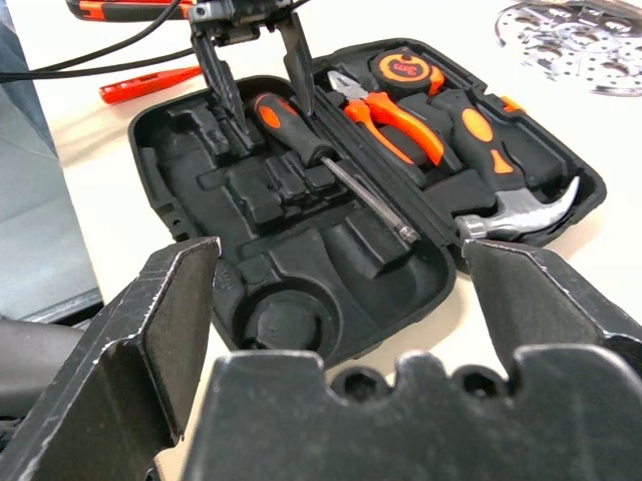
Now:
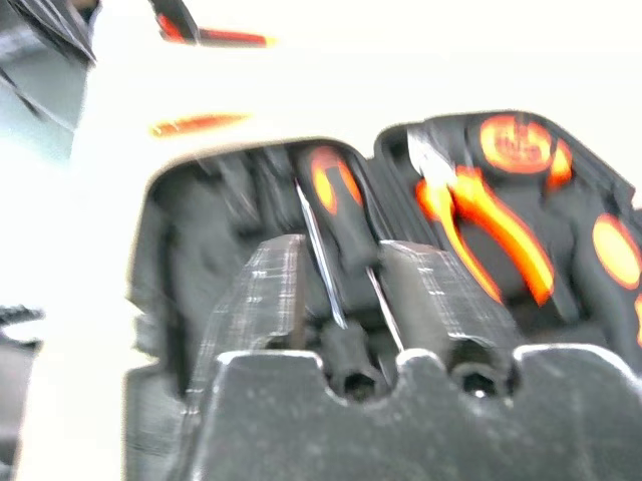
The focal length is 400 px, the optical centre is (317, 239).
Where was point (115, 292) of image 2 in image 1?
[134, 217]
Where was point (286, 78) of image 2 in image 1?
hidden
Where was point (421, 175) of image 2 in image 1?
[344, 96]
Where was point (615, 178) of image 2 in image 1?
[473, 79]
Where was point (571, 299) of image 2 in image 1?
[456, 157]
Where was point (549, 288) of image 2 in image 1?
[442, 154]
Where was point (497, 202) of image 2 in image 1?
[399, 107]
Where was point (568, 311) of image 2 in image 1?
[455, 164]
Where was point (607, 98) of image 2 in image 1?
[461, 27]
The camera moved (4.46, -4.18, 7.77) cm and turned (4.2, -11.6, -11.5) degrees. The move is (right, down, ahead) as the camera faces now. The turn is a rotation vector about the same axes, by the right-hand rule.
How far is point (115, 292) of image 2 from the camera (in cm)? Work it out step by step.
In image 1: (134, 217)
Lens distortion: small
With the camera's turn undone = (134, 217) rotated by (-4.2, 11.6, 11.5) degrees = (229, 221)
Parallax in x = 229 - 115 = 114 px
Pixels from centre = 229 - 317 = -88 px
Depth = (focal length * move right - pixels from centre * move ahead) / parallax = (400 * 4.46 - (-88) * 7.77) / 114 = (1784 - (-683.76)) / 114 = 2467.76 / 114 = 21.6 cm
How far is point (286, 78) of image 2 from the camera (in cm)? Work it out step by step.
In image 1: hidden, so can't triangulate
Estimated depth ~ 36.3 cm
